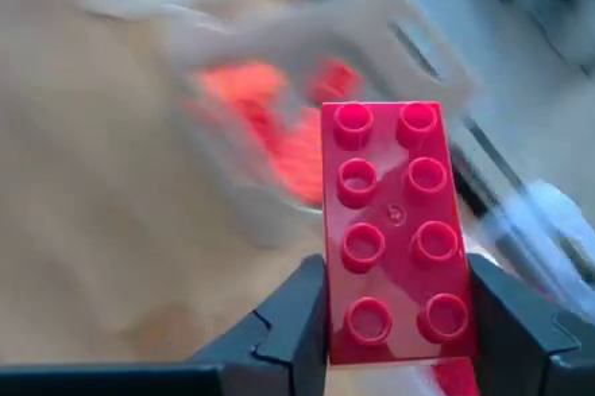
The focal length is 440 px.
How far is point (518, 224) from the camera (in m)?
0.374
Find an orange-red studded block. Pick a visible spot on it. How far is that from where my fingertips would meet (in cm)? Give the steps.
Where the fingertips would meet: at (394, 274), depth ≈ 10.9 cm
Orange-red studded block: at (395, 261), depth ≈ 9.4 cm
Forward = object depth - fingertip depth = 9.4 - 10.9 = -1.5 cm
Right of the fingertips ≈ -0.1 cm
Down from the fingertips ≈ -0.5 cm
Total distance = √(forward² + right² + down²) = √((-1.5)² + (-0.1)² + (-0.5)²) = 1.6 cm
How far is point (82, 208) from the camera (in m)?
0.238
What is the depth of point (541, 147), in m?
1.806
